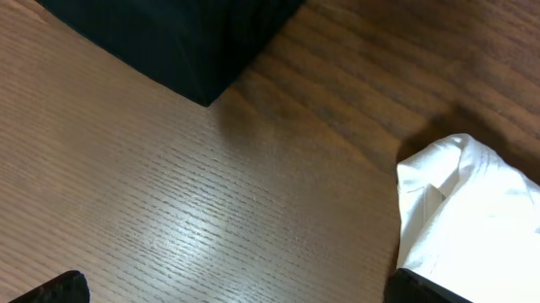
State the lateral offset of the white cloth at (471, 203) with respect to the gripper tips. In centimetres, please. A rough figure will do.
13 centimetres right, approximately.
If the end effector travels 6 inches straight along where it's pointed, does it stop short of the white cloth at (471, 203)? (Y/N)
N.
